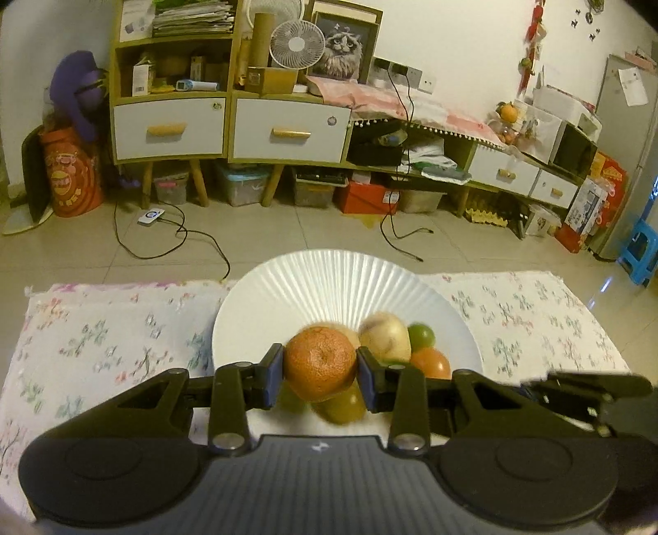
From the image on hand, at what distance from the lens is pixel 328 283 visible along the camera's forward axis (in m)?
0.28

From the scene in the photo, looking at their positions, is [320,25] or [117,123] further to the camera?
[320,25]

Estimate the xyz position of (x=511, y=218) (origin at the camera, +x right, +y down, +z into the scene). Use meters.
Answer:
(1.018, -0.338, 1.371)

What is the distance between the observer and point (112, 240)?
2.623 ft

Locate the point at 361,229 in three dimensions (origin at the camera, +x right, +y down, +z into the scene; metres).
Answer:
(0.150, -0.185, 1.070)

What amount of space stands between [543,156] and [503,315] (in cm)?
135.6

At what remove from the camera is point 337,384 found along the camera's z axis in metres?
0.13

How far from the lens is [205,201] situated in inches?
39.53

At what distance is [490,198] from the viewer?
1347 mm

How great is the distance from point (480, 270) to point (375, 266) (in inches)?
35.23

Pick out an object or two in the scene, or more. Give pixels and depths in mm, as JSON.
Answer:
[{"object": "dimpled orange mandarin", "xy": [321, 368], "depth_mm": 133}, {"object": "white fluted plate", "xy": [329, 280], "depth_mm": 287}]

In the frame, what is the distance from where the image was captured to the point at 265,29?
2.380 feet

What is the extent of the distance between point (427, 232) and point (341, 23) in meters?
0.90

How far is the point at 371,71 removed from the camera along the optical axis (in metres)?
1.00

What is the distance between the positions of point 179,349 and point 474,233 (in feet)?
4.31

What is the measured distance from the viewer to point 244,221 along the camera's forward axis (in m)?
0.99

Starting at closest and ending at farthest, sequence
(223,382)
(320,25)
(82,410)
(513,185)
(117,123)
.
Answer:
(223,382)
(82,410)
(117,123)
(320,25)
(513,185)

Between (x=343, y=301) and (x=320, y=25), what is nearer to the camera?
(x=343, y=301)
